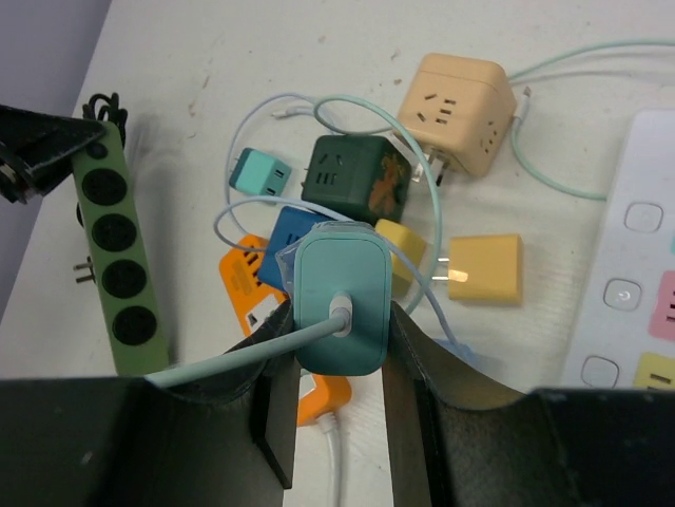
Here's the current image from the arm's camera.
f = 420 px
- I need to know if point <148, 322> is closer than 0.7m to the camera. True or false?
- True.
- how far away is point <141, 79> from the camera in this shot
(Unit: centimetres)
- Estimated at 56.1cm.
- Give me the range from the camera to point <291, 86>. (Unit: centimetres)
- 40.9cm, roughly.
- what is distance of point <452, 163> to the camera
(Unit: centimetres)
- Close to 27.5cm.
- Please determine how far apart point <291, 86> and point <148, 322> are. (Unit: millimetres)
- About 267mm apart.
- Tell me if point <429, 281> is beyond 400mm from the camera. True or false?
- False.
